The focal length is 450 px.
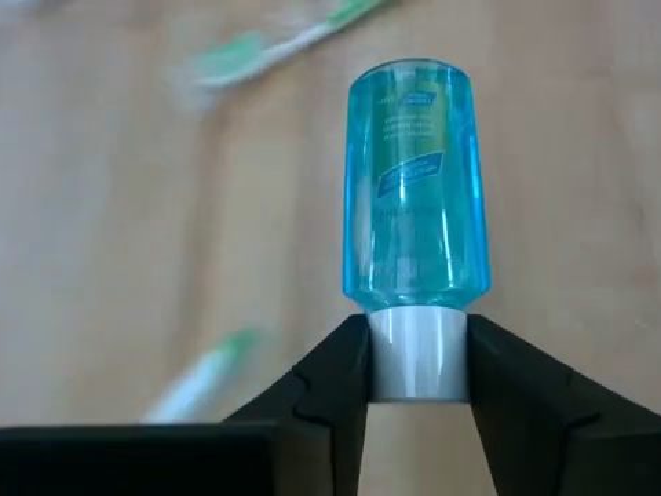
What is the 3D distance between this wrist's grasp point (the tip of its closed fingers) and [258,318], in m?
0.089

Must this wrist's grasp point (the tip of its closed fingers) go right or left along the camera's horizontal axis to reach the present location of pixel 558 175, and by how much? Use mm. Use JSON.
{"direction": "right", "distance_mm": 71}

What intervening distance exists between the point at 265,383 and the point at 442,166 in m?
0.110

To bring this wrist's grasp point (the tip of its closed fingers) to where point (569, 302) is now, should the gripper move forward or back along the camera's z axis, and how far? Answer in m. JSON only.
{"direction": "forward", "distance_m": 0.045}

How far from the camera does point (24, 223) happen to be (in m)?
0.231

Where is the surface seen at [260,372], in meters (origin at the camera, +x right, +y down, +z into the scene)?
(-0.026, 0.048, 0.173)

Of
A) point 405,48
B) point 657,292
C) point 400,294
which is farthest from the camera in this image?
point 405,48

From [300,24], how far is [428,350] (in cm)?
20.4

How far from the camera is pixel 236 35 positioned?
24.5 cm

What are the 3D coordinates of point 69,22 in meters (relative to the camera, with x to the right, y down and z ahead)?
(-0.155, -0.135, 0.282)

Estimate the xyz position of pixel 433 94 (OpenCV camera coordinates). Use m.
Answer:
(0.026, -0.039, 0.112)

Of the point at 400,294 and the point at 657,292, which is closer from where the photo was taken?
the point at 400,294

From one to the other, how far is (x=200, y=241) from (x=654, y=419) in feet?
0.586

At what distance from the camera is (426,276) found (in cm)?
9.6

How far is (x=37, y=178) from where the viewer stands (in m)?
0.240

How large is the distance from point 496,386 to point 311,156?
145mm

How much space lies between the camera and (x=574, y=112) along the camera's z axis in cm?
17.9

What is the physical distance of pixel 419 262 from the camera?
9.7cm

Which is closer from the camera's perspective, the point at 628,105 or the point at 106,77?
the point at 628,105

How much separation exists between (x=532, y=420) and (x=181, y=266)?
0.165 m

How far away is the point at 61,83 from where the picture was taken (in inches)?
10.35

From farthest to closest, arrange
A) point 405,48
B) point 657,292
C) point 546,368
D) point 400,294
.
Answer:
point 405,48
point 657,292
point 400,294
point 546,368

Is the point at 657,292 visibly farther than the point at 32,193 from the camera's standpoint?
No

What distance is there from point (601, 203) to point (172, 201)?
184 mm

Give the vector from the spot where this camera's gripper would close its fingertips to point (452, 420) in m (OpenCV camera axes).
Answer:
(0.021, 0.039, 0.041)

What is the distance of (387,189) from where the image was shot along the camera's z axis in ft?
0.344

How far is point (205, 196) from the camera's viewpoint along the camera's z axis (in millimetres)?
210
